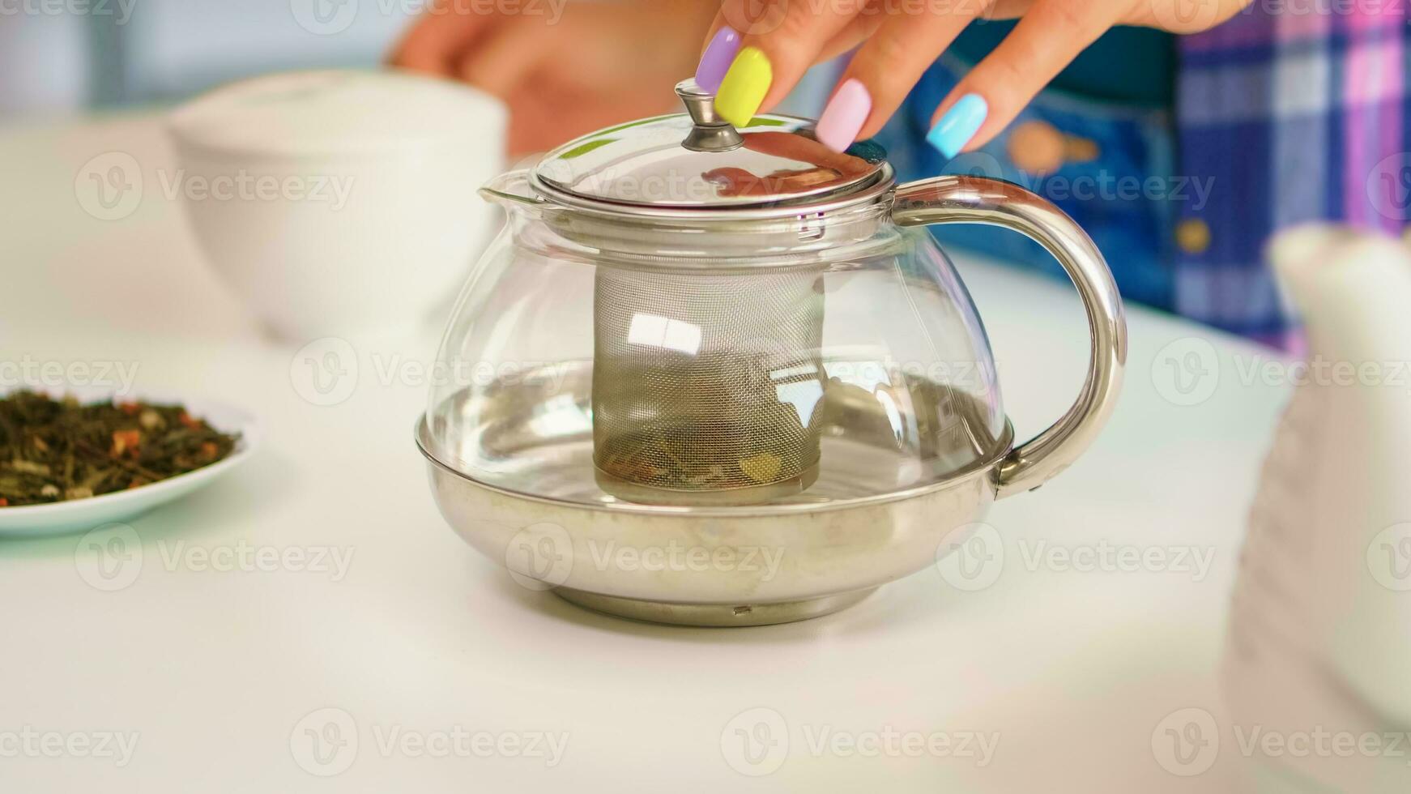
Would a 4 in slot accommodate the glass teapot widthwise? Yes or no?
=> no
Edge to edge, how wide is the white ceramic object at x=338, y=192?
=> It's about 4.9 in across.
Before I go further, how long is the glass lid with metal rim at x=707, y=163?
=> Around 3.6 in, longest side.
